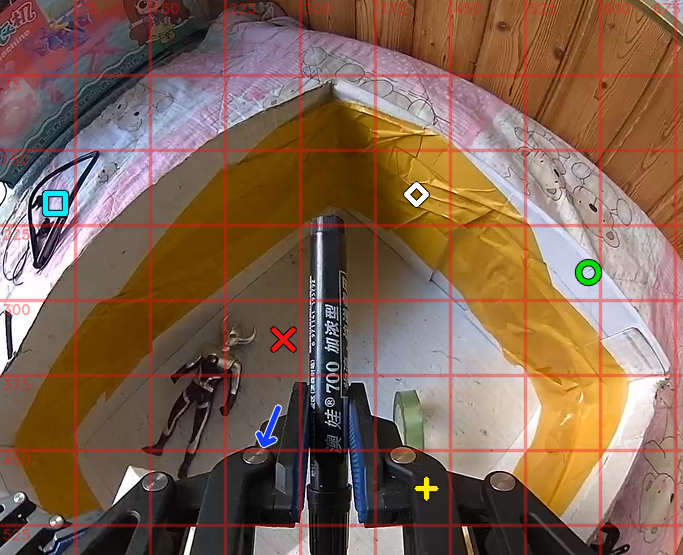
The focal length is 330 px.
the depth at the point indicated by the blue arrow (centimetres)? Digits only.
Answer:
8.1
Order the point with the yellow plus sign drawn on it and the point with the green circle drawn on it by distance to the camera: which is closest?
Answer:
point with the yellow plus sign drawn on it
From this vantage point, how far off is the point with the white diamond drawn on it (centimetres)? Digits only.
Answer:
17.3
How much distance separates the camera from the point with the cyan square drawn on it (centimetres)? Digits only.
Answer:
29.0
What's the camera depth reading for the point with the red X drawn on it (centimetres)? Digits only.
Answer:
21.6
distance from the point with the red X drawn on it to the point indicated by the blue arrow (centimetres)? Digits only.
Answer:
13.6
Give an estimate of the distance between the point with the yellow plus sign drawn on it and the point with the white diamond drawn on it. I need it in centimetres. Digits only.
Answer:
14.7
